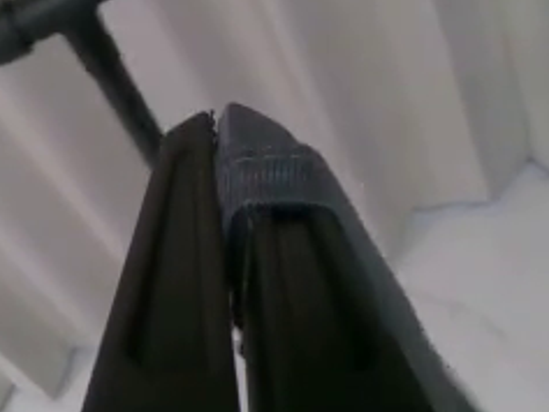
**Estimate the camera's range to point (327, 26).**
1.20 meters

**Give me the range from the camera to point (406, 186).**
1.53 meters

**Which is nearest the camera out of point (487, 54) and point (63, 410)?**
point (487, 54)

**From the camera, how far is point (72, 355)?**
1.63 meters

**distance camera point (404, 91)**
1.36 meters

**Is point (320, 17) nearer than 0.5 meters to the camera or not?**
no

